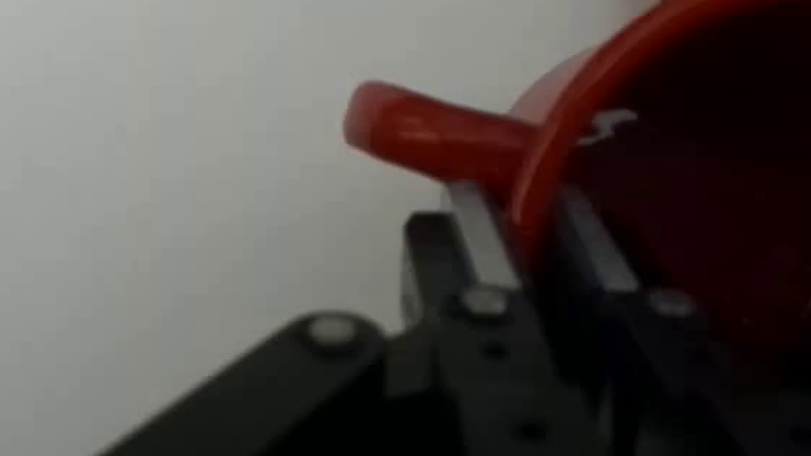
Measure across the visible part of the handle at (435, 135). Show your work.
Physical size ≈ 1.2 cm
Endpoints: (425, 175), (445, 101)
Size in the image = √((445 − 425)² + (175 − 101)²) = 77 px
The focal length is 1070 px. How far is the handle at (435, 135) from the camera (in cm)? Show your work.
Distance from the camera = focal length × physical size / size in the image = 1070 × 1.2 / 77 = 16.7 cm
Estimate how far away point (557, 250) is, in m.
0.150
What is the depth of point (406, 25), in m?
0.277
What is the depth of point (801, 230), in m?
0.218
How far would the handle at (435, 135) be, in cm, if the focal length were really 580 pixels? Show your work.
Distance from the camera = focal length × physical size / size in the image = 580 × 1.2 / 77 = 9.0 cm
